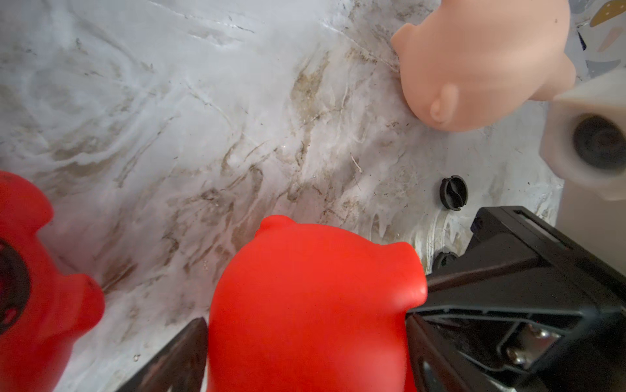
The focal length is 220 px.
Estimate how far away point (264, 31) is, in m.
0.174
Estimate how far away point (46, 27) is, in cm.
12.8
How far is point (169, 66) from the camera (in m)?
0.149
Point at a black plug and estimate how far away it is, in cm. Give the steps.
Pixel: (453, 192)
Edges: (453, 176), (453, 210)
Apparent size = 210 − 176 = 34 px
Physical size ≈ 3.5 cm
Distance = focal length × physical size / apparent size = 220 × 3.5 / 34 = 22.6 cm
